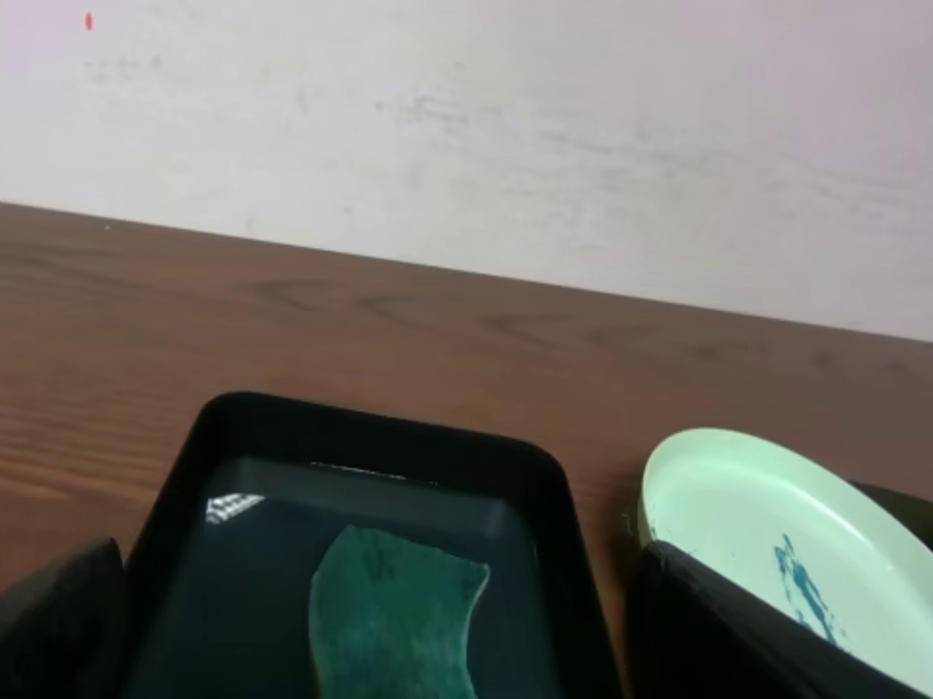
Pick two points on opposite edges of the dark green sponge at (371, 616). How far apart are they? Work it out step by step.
True size ~ 6.4 cm
Edges: (309, 608), (467, 629)
Apparent size = sqrt((467 - 309)**2 + (629 - 608)**2) = 159 px
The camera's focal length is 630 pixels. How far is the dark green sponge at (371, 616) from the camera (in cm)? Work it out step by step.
Distance from the camera = focal length * true size / apparent size = 630 * 6.4 / 159 = 25.4 cm
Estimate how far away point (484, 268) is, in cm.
62.1
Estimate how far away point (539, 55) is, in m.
0.525
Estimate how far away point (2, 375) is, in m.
0.369
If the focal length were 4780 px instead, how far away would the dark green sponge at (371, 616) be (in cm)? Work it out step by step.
Distance from the camera = focal length * true size / apparent size = 4780 * 6.4 / 159 = 192.4 cm
